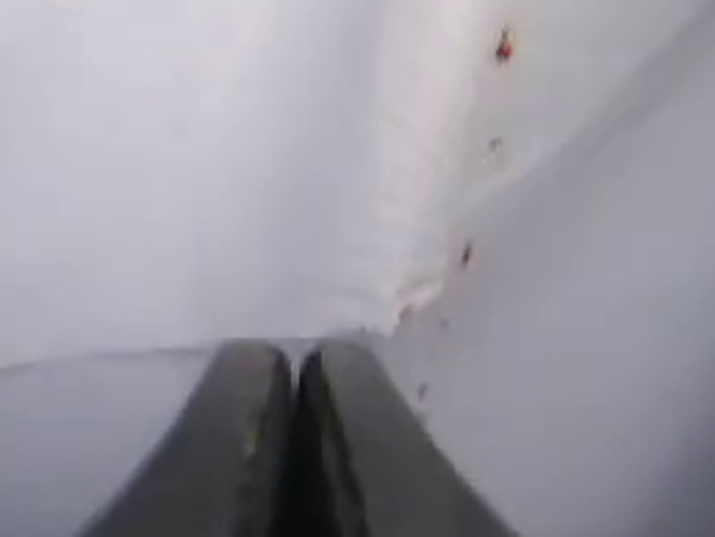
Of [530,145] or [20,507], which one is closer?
[530,145]

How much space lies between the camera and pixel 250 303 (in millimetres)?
891

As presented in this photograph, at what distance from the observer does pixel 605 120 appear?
34.13 inches

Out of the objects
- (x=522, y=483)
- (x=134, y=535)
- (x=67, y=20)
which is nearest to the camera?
(x=134, y=535)

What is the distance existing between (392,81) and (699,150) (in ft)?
0.654

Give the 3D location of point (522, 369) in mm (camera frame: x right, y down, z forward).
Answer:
(107, 65, 909)

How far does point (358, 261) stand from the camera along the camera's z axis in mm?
880

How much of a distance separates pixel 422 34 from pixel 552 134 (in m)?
0.106

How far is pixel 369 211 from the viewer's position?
2.852ft

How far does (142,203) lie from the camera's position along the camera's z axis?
87.6cm

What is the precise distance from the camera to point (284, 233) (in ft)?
2.880

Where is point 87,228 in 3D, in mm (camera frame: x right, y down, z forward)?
(-176, -26, 881)

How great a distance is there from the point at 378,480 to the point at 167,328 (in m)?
0.817

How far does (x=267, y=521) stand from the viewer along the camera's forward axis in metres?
0.091

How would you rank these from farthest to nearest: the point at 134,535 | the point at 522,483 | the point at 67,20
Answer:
the point at 522,483
the point at 67,20
the point at 134,535

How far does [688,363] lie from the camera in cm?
90.8

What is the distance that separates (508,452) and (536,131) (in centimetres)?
21.5

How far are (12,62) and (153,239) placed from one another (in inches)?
5.73

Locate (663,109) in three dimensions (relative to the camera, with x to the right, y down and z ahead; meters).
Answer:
(0.192, -0.101, 0.866)

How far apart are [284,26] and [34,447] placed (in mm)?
331

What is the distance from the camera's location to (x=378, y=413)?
0.104 m

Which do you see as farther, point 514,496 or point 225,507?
point 514,496

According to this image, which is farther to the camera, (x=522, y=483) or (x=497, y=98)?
(x=522, y=483)
